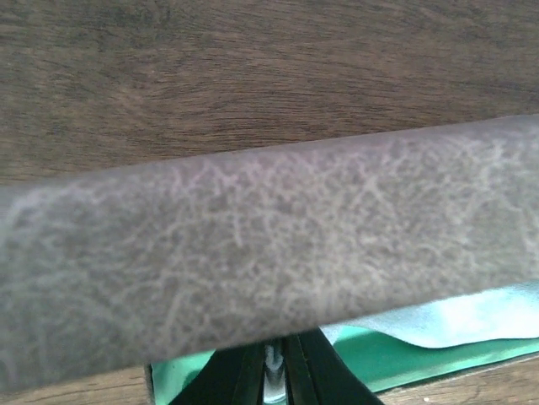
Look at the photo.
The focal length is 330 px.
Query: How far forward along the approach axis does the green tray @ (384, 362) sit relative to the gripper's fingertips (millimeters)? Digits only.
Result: 7
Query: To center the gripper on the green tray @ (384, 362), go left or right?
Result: right
